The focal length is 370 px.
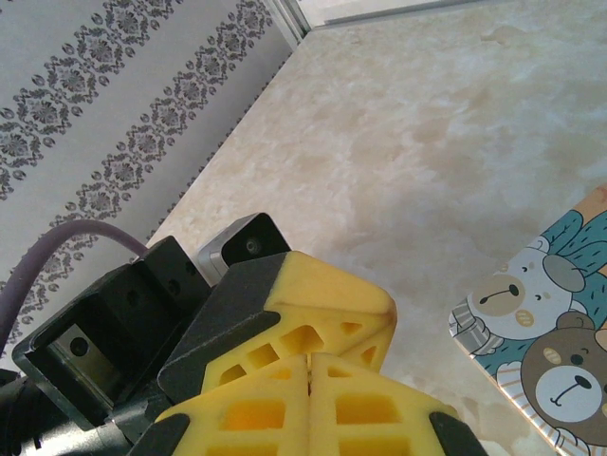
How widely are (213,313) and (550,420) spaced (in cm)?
15.6

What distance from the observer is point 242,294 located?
120 millimetres

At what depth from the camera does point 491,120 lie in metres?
0.36

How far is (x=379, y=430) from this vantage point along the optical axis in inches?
2.33

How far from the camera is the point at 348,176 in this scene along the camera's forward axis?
1.387ft

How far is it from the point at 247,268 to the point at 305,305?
0.04 m

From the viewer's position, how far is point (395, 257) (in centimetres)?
33.4

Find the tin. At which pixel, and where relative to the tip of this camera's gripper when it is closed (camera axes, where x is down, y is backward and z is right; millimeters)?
[531, 322], offset (10, -94, 115)

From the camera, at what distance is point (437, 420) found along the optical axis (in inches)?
2.41

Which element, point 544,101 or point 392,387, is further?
point 544,101

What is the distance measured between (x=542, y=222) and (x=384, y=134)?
20.1cm

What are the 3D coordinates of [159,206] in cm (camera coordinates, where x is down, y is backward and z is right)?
(-4.5, -65.5, -25.3)

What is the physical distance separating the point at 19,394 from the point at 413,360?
0.24 meters

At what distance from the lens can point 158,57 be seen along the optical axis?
593 millimetres

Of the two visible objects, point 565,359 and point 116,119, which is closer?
point 565,359

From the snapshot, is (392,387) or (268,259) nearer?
(392,387)

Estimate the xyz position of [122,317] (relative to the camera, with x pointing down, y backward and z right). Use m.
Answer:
(0.029, -0.126, -0.061)

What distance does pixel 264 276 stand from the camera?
0.12 meters
